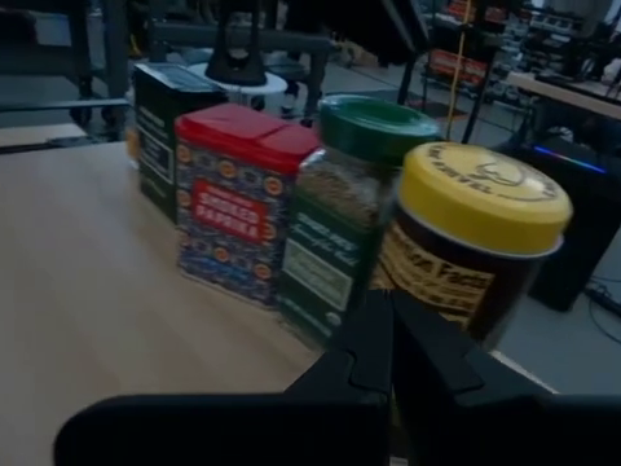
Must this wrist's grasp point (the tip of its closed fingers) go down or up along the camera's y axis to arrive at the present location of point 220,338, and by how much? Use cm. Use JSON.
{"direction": "down", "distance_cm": 2.8}

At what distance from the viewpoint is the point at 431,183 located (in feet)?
0.366

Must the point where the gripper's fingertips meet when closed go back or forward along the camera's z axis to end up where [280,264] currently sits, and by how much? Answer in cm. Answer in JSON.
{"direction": "forward", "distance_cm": 8.6}

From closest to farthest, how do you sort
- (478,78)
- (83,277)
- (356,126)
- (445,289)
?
(445,289) → (356,126) → (83,277) → (478,78)

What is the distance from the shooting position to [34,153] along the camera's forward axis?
312mm

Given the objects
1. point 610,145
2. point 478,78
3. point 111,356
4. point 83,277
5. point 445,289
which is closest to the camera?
point 445,289

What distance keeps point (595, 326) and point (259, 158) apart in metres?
2.102

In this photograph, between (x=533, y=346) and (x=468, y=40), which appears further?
(x=468, y=40)

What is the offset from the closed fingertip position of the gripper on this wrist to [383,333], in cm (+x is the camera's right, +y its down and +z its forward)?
(-0.7, 0.0, -3.0)

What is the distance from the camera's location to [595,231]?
159.3 centimetres

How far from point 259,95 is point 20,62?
142.7 cm

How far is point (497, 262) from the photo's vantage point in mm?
110

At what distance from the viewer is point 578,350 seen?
162.9 cm

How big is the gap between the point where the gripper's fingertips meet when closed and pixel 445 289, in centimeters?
2.1

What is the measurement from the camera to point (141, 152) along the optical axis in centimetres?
26.5

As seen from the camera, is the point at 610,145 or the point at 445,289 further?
the point at 610,145

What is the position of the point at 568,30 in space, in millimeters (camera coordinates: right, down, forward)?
(1304, -1026, 2002)

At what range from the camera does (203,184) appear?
7.88 inches

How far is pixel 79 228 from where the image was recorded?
24.6 centimetres

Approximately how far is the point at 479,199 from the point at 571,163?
2.119m

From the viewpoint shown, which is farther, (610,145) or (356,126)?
(610,145)

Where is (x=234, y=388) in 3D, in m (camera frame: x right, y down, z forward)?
(-0.030, 0.063, 0.171)

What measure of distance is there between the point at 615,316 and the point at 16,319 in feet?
7.609

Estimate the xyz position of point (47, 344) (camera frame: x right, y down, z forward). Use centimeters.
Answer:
(-10.5, 4.5, 17.7)

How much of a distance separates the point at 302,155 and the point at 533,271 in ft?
0.337

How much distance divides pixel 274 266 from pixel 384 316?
115 millimetres

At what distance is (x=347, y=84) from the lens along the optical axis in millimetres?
4330
